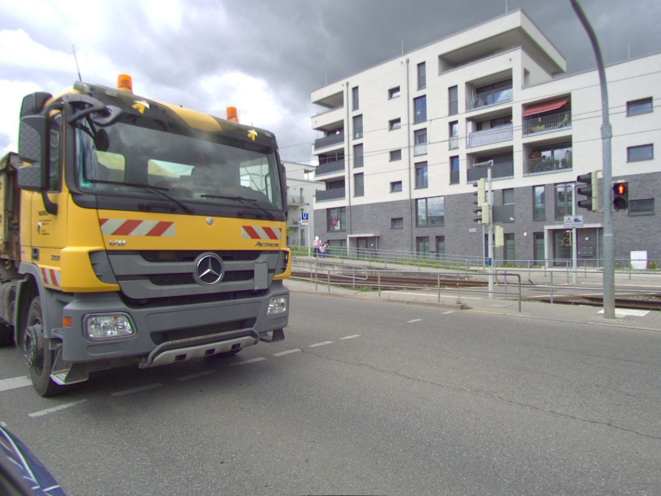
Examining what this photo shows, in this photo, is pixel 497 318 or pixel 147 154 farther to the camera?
pixel 497 318

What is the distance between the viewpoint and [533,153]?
30.7 metres

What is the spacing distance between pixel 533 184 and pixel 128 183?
3012cm

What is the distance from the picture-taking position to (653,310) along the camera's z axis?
376 inches

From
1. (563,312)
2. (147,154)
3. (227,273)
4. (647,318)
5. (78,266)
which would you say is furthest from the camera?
(563,312)

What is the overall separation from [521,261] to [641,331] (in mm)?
24878

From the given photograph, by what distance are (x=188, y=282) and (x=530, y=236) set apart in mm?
30372

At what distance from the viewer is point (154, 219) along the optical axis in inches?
160

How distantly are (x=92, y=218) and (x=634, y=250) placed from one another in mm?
30582

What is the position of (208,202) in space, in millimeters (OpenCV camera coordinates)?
(-1341, -493, 4601)

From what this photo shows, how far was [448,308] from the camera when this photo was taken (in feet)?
33.2

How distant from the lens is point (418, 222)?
37483mm

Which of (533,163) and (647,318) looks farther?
(533,163)

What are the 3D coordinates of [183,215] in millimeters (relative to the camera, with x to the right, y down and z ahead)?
(-1525, -333, 4341)

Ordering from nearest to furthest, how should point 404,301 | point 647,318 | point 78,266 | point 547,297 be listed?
point 78,266 < point 647,318 < point 404,301 < point 547,297

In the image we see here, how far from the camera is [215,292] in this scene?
473 centimetres

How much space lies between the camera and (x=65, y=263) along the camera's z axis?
3.66m

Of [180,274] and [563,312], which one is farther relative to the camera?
[563,312]

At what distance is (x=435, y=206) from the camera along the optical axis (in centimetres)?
4045

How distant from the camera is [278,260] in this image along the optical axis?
5250mm

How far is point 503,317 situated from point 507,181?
25.2 m

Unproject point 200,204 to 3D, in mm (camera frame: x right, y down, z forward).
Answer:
(-1377, -450, 4448)

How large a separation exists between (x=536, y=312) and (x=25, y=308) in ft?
31.2
